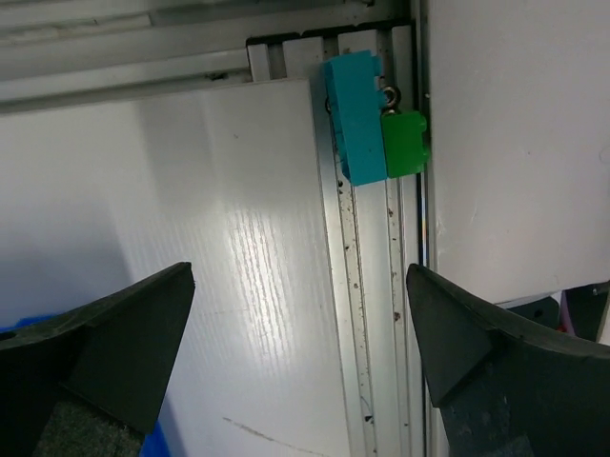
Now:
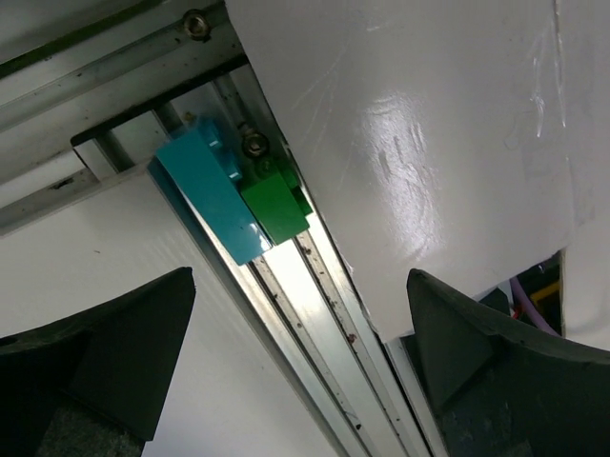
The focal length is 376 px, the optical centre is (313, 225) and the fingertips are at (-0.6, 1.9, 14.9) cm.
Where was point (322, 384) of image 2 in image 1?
[355, 358]
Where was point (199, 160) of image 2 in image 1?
[362, 77]
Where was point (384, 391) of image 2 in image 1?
[405, 384]
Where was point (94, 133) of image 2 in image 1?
[269, 40]
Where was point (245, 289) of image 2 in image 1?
[328, 227]
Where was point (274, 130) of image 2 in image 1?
[408, 89]
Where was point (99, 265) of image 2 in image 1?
[234, 149]
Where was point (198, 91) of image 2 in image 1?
[363, 35]
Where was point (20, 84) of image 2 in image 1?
out of view
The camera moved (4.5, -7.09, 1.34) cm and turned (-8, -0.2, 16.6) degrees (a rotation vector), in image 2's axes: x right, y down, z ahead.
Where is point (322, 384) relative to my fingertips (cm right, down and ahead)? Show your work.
In image 1: (355, 358)
Lens distortion: small
Without the rotation = (355, 358) rotated by (8, 0.2, -16.6) degrees = (382, 285)
Shift in y = 285 − 384 = -99 px
Pixels from centre = 285 − 225 = 60 px
Depth = (focal length × move down − pixels from centre × move ahead) ÷ shift = (376 × (-7.09) − 60 × 1.34) ÷ (-99) = (-2665.84 − 80.4) ÷ (-99) = -2746.24 ÷ (-99) = 27.7 cm
Right of the camera = (x − centre x) × depth ÷ focal length = (322 − 313) × 27.7 ÷ 376 = 0.7 cm
Down from the camera = (y − centre y) × depth ÷ focal length = (384 − 225) × 27.7 ÷ 376 = 11.7 cm
From the fingertips = (right, down, depth) − fingertips = (0.7, 11.7, 27.7) − (-0.6, 1.9, 14.9) = (1.3, 9.8, 12.8) cm
If I closed now, would that point be between the fingertips? no
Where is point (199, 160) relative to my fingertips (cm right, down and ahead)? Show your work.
In image 1: (362, 77)
Lens distortion: small
Without the rotation = (362, 77) rotated by (8, 0.2, -16.6) degrees = (311, 4)
Shift in y = 4 − 160 = -156 px
Pixels from centre = 4 − 225 = -221 px
Depth = (focal length × move down − pixels from centre × move ahead) ÷ shift = (376 × (-7.09) − (-221) × 1.34) ÷ (-156) = (-2665.84 − (-296.14)) ÷ (-156) = -2369.7 ÷ (-156) = 15.2 cm
Right of the camera = (x − centre x) × depth ÷ focal length = (199 − 313) × 15.2 ÷ 376 = -4.6 cm
Down from the camera = (y − centre y) × depth ÷ focal length = (160 − 225) × 15.2 ÷ 376 = -2.6 cm
From the fingertips = (right, down, depth) − fingertips = (-4.6, -2.6, 15.2) − (-0.6, 1.9, 14.9) = (-4.0, -4.5, 0.3) cm
If I closed now, would that point be between the fingertips? no
